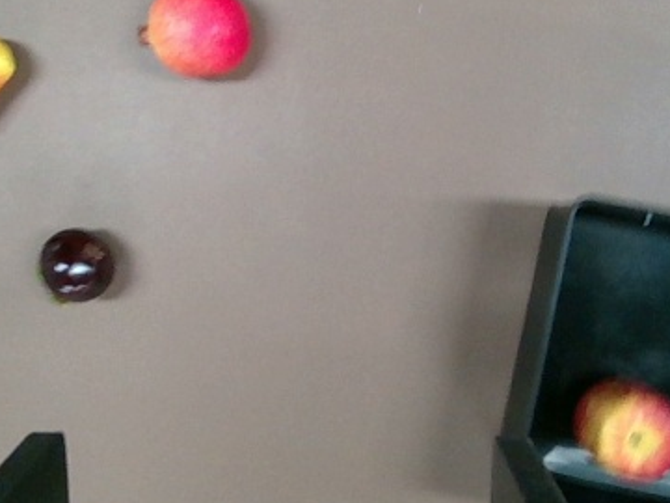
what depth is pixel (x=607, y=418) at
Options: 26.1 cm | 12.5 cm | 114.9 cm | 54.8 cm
54.8 cm
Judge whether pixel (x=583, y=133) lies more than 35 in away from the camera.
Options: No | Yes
No
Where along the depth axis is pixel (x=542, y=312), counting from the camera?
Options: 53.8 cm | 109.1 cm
53.8 cm
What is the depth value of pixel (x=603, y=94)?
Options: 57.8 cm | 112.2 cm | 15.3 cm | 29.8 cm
57.8 cm
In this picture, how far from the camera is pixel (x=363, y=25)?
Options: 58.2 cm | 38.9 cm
58.2 cm
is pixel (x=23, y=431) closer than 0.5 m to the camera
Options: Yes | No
No
